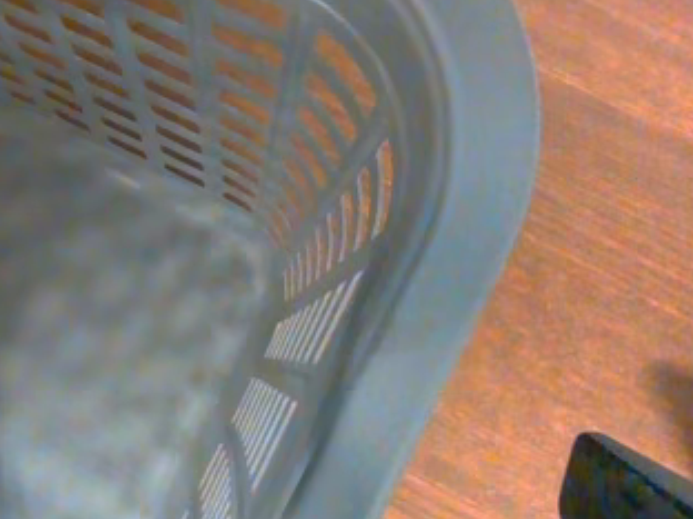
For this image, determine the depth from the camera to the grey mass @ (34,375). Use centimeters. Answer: 37.1 cm
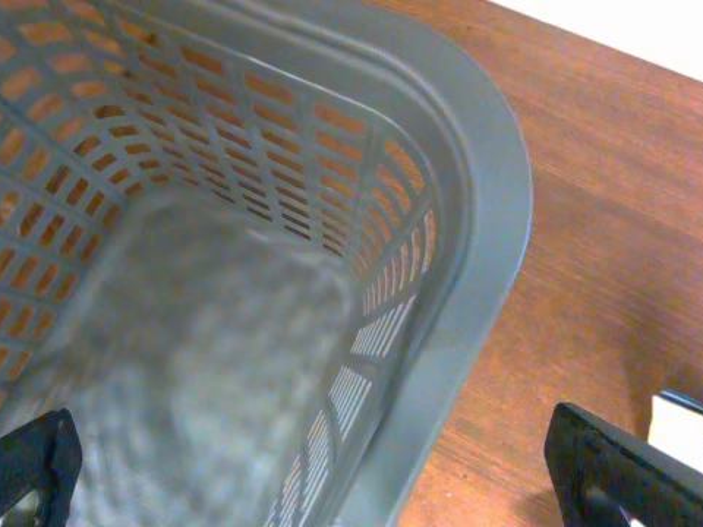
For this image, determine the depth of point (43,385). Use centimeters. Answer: 38.1 cm
